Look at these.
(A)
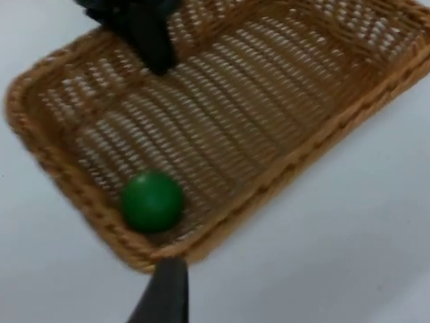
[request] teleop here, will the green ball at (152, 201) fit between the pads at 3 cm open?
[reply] no
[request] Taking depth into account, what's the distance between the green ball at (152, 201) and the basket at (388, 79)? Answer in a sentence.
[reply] The 3D distance between the green ball at (152, 201) and the basket at (388, 79) comes to 21.1 cm.
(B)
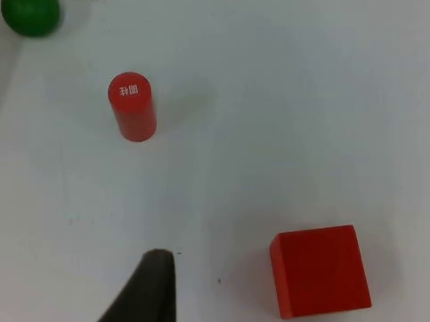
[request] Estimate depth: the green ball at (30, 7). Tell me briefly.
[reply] The depth at the green ball at (30, 7) is 41.8 cm.
